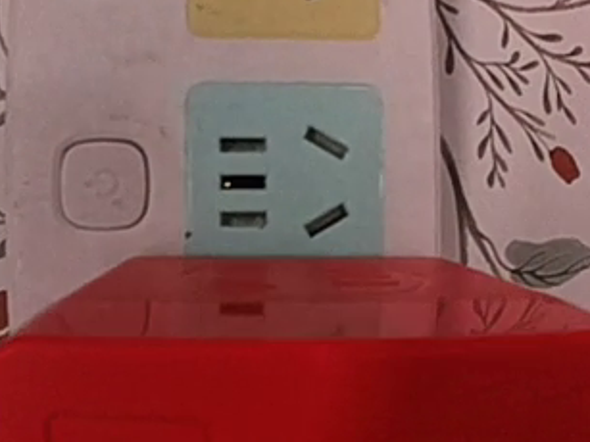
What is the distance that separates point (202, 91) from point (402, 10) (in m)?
0.039

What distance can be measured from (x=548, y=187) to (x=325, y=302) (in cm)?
10.1

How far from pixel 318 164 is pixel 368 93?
0.60 inches

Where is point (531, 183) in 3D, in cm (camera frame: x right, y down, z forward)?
(5.6, -0.9, 14.9)

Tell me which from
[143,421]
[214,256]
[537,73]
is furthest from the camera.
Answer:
[537,73]

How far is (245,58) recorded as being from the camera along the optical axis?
10.9cm

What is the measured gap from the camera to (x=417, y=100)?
0.373ft

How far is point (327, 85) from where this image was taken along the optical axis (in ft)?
0.365

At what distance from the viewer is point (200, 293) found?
72 mm

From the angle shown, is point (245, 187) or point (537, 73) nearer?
point (245, 187)

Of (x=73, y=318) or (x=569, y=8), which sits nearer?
(x=73, y=318)

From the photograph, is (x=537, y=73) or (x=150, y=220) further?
(x=537, y=73)

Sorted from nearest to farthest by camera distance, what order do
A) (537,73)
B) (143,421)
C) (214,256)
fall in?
(143,421), (214,256), (537,73)

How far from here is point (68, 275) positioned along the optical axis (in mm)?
107

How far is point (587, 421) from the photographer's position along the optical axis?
0.051 meters

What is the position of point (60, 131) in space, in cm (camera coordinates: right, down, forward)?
(-4.0, -1.5, 10.6)

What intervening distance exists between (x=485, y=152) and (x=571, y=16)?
0.044 metres

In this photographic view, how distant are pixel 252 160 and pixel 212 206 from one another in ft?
0.034

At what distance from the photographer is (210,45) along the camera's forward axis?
0.356 ft

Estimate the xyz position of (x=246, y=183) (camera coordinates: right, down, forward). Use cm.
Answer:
(-0.8, -0.6, 11.0)

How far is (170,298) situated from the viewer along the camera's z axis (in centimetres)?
6.8

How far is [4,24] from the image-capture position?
13.1 cm

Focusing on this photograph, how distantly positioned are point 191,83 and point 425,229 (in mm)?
48
